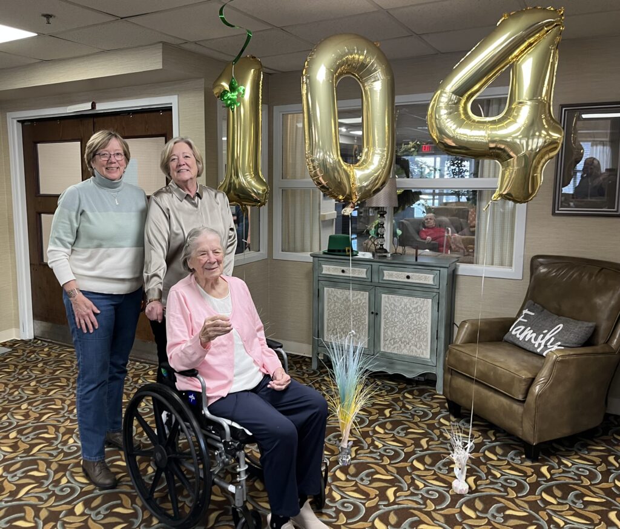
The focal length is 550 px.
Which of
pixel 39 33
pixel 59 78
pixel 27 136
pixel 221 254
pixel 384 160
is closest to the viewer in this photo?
pixel 384 160

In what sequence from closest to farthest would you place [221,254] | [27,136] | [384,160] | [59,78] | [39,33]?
[384,160] < [221,254] < [39,33] < [59,78] < [27,136]

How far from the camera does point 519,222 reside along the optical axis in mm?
3602

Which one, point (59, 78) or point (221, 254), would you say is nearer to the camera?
point (221, 254)

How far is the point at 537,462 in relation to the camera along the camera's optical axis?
2.80 m

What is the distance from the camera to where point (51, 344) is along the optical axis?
15.5 feet

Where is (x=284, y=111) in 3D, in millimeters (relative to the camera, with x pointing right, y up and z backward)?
(-197, 1201, -4344)

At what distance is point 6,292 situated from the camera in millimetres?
4852

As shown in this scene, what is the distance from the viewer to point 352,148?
4203mm

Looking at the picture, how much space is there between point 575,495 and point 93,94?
4019mm

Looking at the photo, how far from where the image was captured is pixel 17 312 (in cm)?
491

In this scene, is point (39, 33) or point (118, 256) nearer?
point (118, 256)

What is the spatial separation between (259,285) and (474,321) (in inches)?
71.9

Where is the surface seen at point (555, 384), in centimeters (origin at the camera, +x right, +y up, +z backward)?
(122, -60, -276)

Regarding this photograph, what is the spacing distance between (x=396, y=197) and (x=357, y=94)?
0.86 m

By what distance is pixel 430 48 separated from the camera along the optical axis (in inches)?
136

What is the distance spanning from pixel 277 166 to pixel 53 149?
1852 mm

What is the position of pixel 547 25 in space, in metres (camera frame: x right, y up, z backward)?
(0.55, 0.55, -1.27)

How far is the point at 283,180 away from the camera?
14.7 ft

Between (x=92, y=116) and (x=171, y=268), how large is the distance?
2287 millimetres

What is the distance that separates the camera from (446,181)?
3.84 meters

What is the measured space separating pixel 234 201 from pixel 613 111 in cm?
252

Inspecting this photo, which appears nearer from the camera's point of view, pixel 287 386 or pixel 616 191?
pixel 287 386
